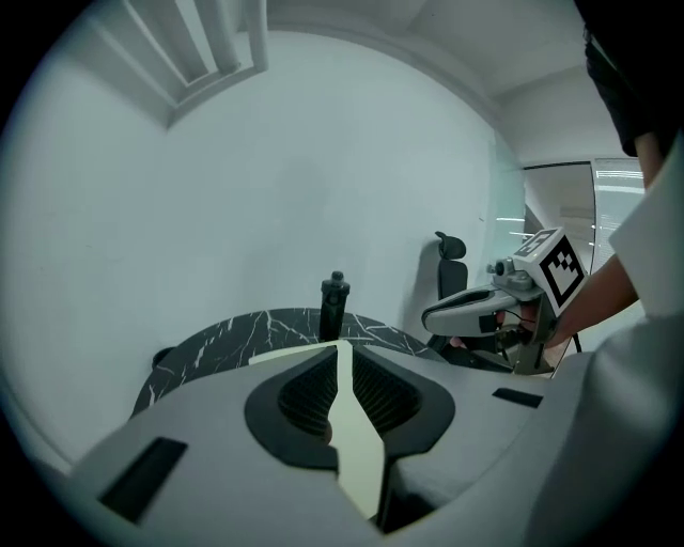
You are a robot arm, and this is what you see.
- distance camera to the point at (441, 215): 0.86 m
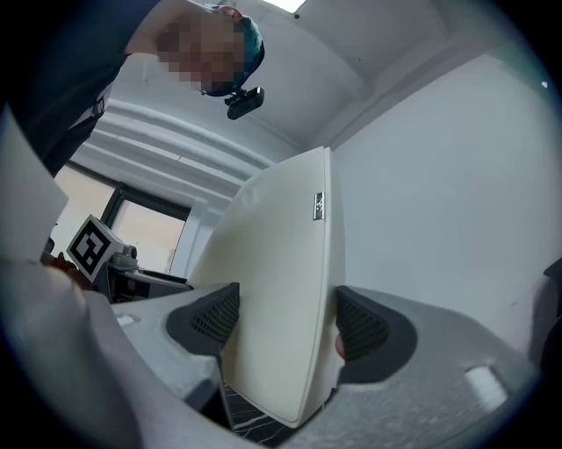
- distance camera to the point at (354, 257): 0.71 m
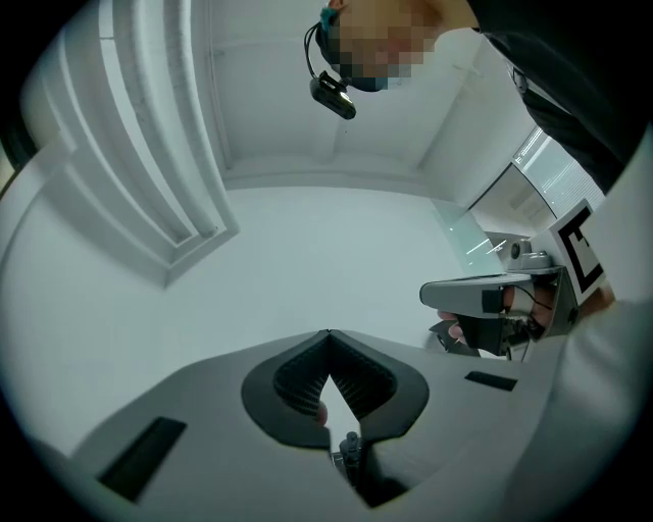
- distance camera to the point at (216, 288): 0.80 m
